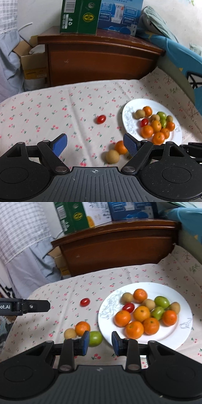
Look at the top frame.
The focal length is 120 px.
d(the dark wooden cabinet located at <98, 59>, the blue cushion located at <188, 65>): 33.7 cm.
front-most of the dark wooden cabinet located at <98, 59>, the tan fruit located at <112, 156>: The tan fruit.
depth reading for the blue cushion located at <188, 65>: 31.7 cm.
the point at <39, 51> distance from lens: 51.0 cm.
